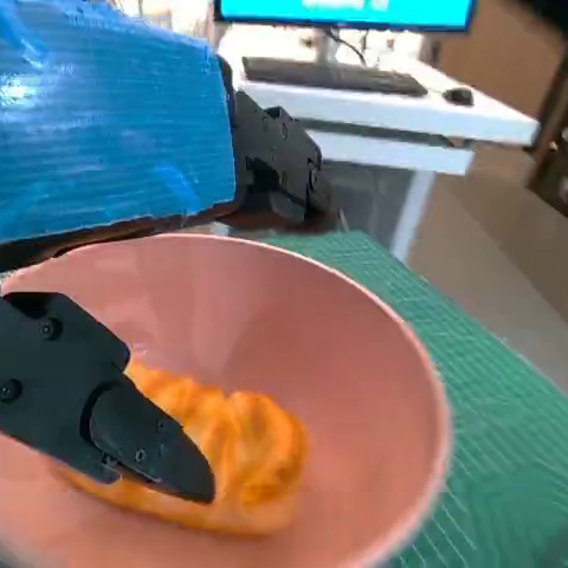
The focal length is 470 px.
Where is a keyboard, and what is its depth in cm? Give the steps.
Location: (333, 77)
Endpoints: (244, 68), (419, 83)
Apparent span = √((419 − 244)² + (83 − 68)²) = 176 px
Actual span ≈ 39.8 cm
Depth = focal length × actual span / apparent span = 470 × 39.8 / 176 = 106.3 cm
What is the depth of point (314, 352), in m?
0.25
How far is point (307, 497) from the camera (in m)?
0.21
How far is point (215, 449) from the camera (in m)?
0.20
